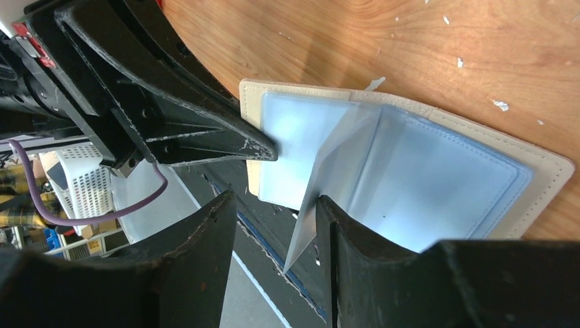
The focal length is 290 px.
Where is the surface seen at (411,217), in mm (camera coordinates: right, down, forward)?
(71, 32, 167)

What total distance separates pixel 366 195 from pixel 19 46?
194mm

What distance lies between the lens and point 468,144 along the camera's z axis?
0.449 ft

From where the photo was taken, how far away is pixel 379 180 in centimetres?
17.5

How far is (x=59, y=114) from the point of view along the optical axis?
0.179m

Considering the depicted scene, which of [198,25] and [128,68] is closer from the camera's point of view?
[128,68]

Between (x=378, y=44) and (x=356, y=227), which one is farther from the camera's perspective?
(x=378, y=44)

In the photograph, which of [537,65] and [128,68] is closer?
[537,65]

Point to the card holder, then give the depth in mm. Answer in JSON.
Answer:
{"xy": [540, 170], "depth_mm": 122}

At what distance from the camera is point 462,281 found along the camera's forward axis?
1.27 inches

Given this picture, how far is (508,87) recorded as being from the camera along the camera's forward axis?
0.409 feet

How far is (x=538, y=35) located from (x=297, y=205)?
5.99 inches

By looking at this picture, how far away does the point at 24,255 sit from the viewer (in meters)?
0.035

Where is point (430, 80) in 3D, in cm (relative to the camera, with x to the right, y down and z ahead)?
(7.3, -4.2, 14.8)

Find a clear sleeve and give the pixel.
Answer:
[335, 156]

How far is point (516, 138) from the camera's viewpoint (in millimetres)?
127

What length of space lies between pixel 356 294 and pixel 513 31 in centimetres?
12.6

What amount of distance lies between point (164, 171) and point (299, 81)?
1.086 feet

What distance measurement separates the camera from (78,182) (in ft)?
2.437
